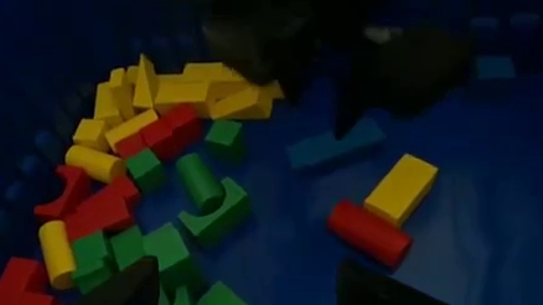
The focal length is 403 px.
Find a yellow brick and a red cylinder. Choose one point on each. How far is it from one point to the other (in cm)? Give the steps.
Yellow brick: pixel (399, 190), depth ≈ 32.8 cm
Red cylinder: pixel (368, 231), depth ≈ 32.0 cm
Difference across the image ≈ 4.4 cm
Depth difference = 32.8 − 32.0 = 0.8 cm
Total distance = √(difference across the image² + depth difference²) = √(4.4² + 0.8²) = 4.5 cm
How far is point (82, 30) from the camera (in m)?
0.437
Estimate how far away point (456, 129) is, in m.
0.375
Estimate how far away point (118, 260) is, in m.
0.365
